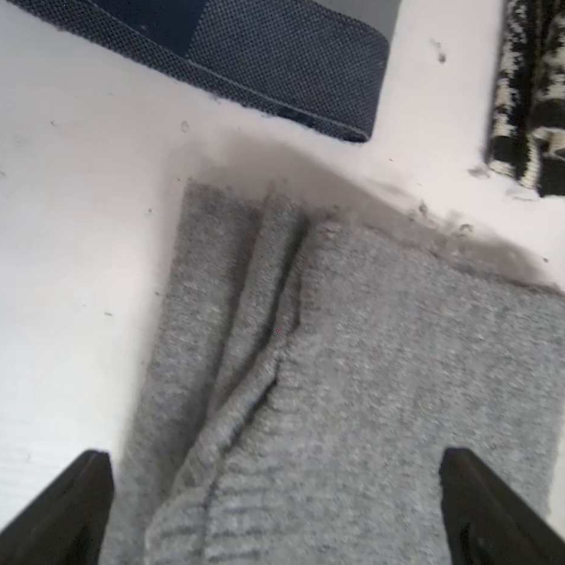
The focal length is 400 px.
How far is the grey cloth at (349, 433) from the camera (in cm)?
20.5
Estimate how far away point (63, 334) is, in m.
0.20
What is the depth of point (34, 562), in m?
0.07
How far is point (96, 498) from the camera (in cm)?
8.7
